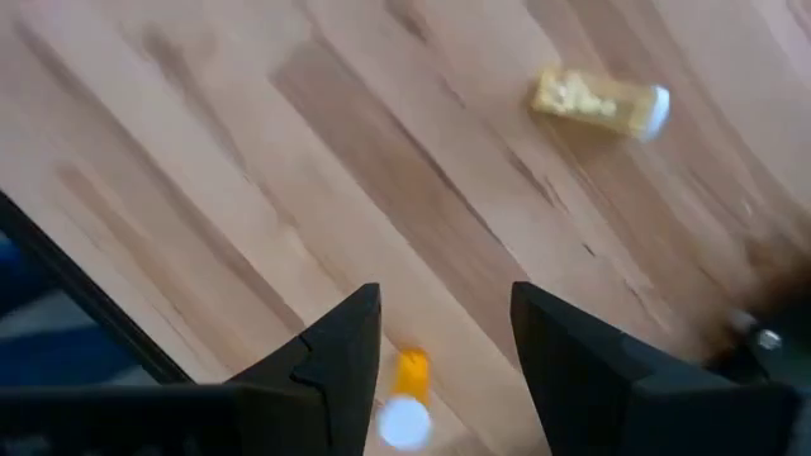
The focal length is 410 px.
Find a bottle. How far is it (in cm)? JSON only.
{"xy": [578, 95], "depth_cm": 22.4}
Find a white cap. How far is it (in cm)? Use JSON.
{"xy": [403, 418], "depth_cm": 21.5}
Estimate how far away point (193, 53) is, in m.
0.232
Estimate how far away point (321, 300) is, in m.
0.267
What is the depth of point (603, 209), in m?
0.242
